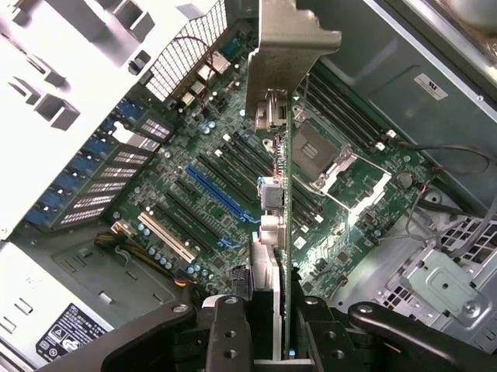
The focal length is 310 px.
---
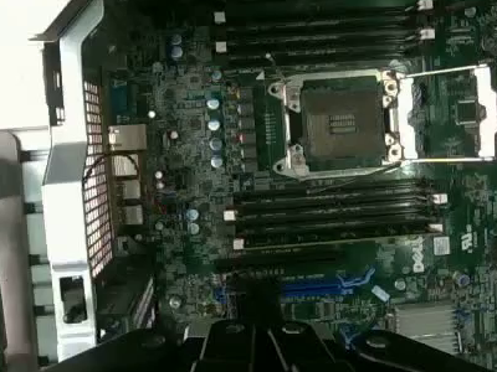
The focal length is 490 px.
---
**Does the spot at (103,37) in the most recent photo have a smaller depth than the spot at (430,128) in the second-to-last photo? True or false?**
True

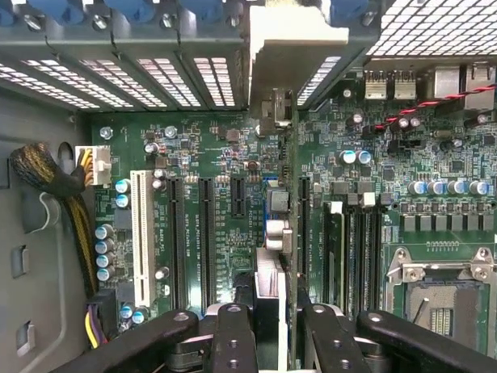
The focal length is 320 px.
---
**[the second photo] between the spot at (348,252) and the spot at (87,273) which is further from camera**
spot at (348,252)

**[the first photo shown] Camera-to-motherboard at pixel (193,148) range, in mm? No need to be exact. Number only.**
382

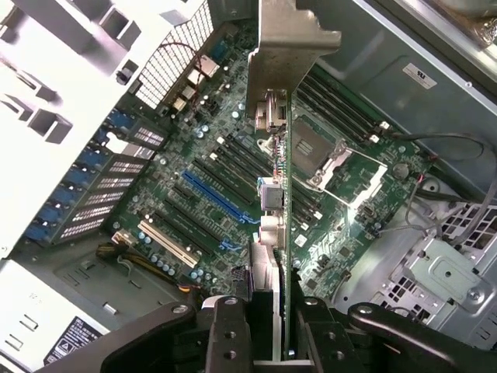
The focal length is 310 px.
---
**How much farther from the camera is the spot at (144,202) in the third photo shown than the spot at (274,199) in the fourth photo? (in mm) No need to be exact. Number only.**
62

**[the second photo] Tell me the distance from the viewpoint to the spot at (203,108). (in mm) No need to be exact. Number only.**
346

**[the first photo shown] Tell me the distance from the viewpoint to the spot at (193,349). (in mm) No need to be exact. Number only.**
97

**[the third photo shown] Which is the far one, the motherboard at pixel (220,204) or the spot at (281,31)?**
motherboard at pixel (220,204)

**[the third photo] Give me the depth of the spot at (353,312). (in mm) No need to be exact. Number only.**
209

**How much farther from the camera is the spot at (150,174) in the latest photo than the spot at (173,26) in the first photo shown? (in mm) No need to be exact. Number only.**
154

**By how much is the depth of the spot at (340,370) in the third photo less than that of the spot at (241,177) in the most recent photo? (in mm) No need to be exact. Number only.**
310

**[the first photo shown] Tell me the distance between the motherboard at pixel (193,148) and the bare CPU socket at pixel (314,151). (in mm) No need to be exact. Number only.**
150

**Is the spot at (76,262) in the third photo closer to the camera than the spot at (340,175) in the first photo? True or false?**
True

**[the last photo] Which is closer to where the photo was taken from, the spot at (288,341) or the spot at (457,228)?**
spot at (288,341)

